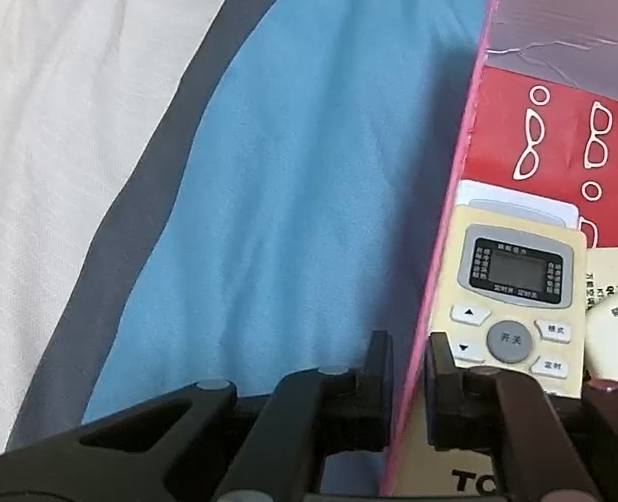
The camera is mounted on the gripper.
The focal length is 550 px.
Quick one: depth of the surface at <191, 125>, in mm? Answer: About 273 mm.
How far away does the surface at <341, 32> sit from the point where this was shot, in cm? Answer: About 30 cm.
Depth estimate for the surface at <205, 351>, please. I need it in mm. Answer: About 222 mm.
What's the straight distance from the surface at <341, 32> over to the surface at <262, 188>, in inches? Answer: About 4 in.
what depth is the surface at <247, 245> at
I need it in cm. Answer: About 24 cm.
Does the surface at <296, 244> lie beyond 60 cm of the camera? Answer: No.
